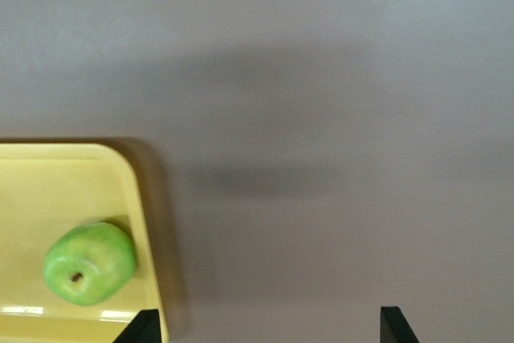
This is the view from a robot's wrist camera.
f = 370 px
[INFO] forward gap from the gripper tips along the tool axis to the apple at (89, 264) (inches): 7.2
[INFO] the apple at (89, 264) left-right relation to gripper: left
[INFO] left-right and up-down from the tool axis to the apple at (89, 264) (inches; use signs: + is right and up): [-7.2, -1.7]
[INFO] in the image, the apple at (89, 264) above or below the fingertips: above
